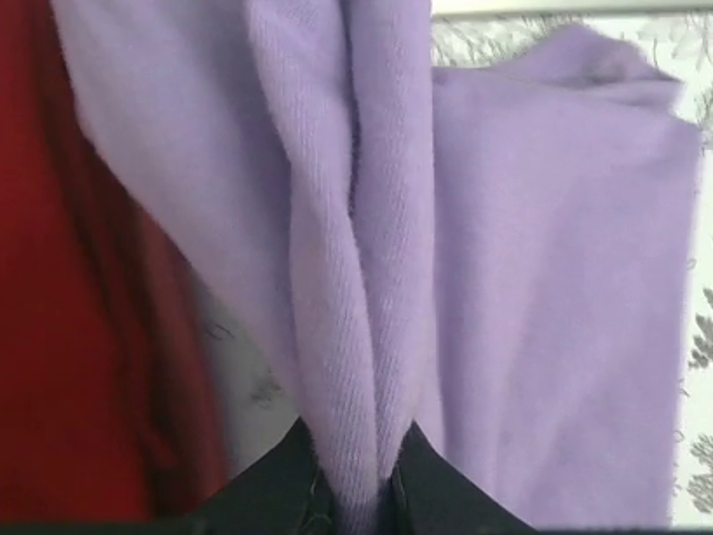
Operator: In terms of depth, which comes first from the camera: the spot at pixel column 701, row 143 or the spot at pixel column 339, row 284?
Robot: spot at pixel column 339, row 284
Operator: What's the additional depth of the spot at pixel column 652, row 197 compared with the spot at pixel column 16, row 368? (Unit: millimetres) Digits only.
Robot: 87
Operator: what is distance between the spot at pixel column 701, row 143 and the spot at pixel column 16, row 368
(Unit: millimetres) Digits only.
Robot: 261
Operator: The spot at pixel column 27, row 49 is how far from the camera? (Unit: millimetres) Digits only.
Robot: 176
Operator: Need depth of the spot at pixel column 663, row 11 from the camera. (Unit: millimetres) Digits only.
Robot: 286
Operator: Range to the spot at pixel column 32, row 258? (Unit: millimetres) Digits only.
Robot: 172
